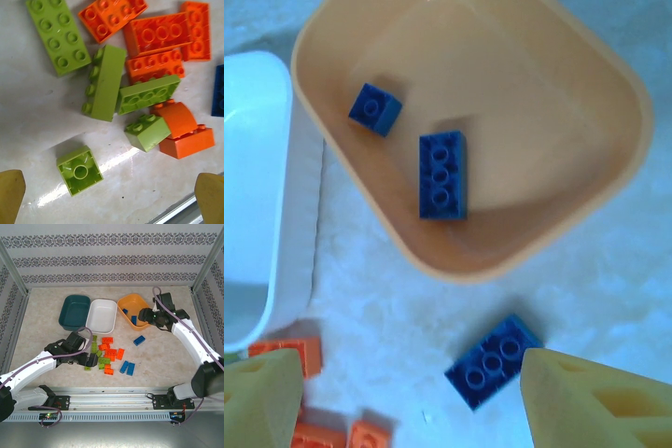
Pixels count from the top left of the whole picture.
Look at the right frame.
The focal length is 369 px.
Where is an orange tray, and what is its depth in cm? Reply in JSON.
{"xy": [558, 84], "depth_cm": 26.4}
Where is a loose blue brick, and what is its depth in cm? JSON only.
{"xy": [493, 361], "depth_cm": 24.8}
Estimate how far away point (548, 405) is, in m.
0.08
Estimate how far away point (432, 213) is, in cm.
27.3
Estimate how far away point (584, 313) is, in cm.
24.8
